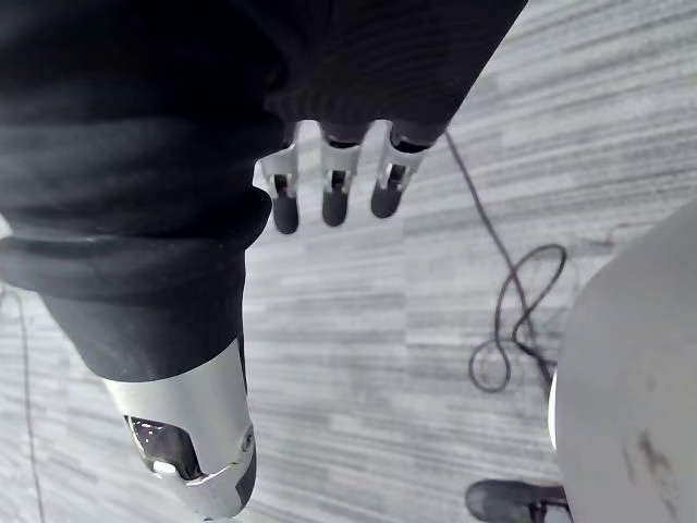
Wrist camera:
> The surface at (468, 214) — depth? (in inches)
23.7 in
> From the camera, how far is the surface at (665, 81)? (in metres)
0.472 m
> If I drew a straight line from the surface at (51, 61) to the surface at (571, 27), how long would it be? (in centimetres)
76.3 cm
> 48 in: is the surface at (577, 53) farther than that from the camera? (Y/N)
N
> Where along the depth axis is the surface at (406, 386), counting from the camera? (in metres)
0.639 m
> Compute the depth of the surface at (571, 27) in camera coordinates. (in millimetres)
544 mm
